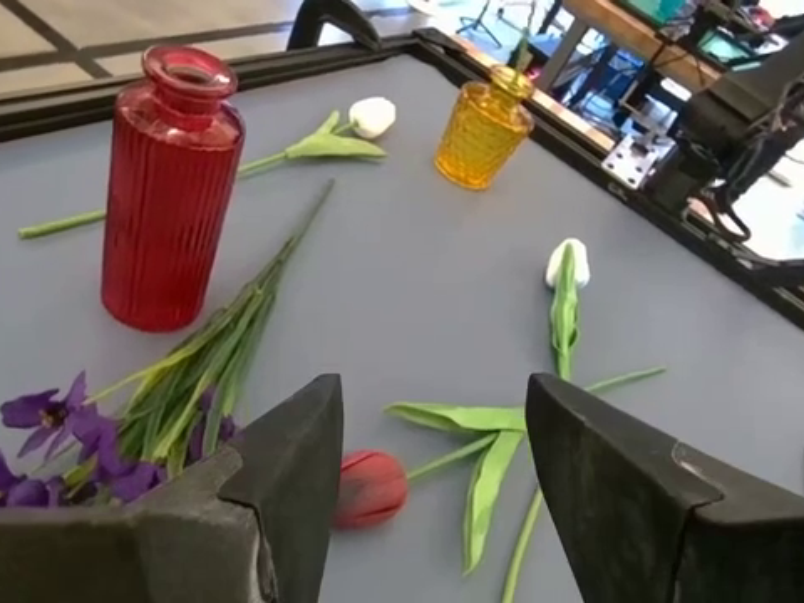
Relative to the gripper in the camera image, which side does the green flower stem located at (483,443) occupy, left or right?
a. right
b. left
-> a
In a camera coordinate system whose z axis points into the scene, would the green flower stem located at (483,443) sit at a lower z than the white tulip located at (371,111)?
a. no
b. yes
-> b
